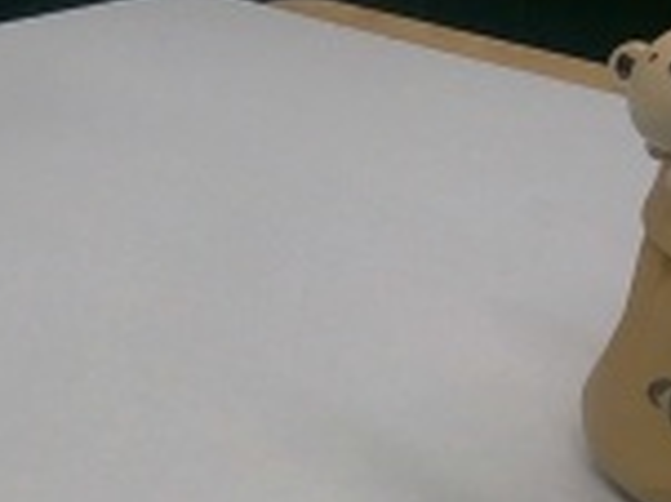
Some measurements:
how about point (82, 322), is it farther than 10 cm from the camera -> yes
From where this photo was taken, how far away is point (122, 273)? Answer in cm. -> It's roughly 30.9 cm from the lens.
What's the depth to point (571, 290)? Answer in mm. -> The depth is 300 mm.
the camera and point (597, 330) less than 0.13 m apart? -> no
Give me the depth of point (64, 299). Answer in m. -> About 0.293 m.
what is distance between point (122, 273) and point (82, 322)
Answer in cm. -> ~3.1 cm
